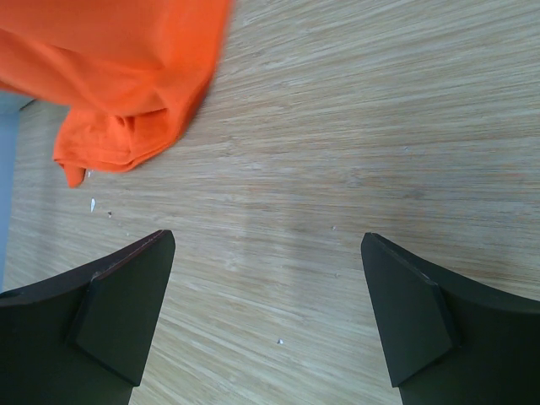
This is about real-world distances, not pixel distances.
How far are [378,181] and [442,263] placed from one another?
0.052 meters

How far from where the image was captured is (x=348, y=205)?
0.190m

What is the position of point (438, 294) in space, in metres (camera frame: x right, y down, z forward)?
(0.042, 0.023, 0.083)

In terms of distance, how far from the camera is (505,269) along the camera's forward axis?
0.142 meters

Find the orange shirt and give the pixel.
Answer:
[118, 75]

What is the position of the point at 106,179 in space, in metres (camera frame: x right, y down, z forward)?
(-0.189, -0.026, 0.378)

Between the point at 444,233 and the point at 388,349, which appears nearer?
the point at 388,349

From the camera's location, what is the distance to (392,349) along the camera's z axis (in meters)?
0.113

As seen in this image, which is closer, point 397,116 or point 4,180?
point 397,116

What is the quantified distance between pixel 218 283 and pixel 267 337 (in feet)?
0.188

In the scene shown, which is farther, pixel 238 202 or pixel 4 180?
pixel 4 180

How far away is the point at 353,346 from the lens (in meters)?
0.181

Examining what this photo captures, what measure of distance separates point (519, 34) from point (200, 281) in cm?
24.7

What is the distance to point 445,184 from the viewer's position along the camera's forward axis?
0.159 m

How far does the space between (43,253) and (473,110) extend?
56.1 cm

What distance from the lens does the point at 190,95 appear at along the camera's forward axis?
0.899 feet

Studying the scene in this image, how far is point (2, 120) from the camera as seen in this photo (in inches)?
24.73

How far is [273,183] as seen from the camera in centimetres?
22.5
